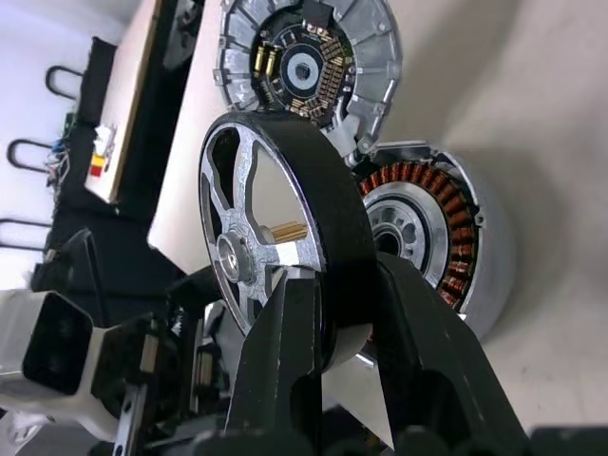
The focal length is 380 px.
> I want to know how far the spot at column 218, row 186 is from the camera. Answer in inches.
5.3 in or so.
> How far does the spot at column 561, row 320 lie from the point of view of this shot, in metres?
Somewhere near 0.129 m.
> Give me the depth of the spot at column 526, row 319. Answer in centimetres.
13.8 cm, roughly.
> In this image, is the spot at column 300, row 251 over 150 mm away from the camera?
no
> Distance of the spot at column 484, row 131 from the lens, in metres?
I'd say 0.162 m.
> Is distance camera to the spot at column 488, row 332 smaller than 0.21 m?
yes
